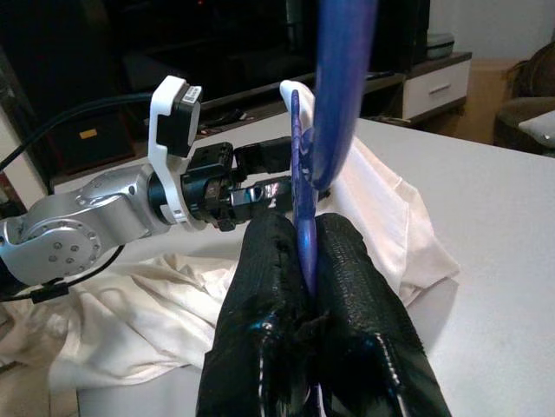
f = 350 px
Measured in 3D, the distance from the surface at column 397, row 305 to the surface at column 225, row 178 is 24.0 cm.
The camera is separated from the surface at column 136, row 393 by 28.8 cm.
From where the picture was taken, the surface at column 225, row 178 is about 29.1 cm away.
The direct distance between the surface at column 148, row 380 and the surface at column 136, row 393 works out to 1.3 cm.
Of the two, the surface at column 148, row 380 and the surface at column 397, row 305, the farther is the surface at column 148, row 380.
The camera depth at the surface at column 354, row 82 is 6.5 cm.
For the surface at column 415, row 248 versus the surface at column 33, row 308, the deeper object is the surface at column 33, row 308.
